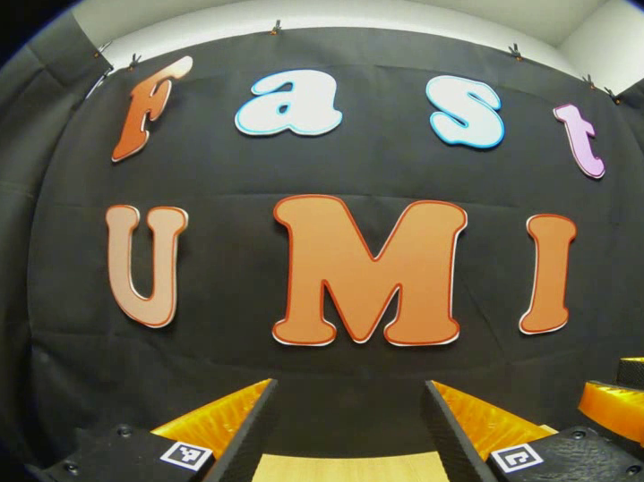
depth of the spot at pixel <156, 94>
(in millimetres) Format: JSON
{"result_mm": 557}

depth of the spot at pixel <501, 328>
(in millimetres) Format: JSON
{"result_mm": 453}

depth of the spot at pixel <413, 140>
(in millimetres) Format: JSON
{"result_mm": 518}

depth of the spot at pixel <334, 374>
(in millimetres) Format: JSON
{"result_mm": 498}

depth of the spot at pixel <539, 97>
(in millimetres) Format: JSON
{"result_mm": 482}

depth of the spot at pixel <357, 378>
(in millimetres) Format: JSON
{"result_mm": 496}

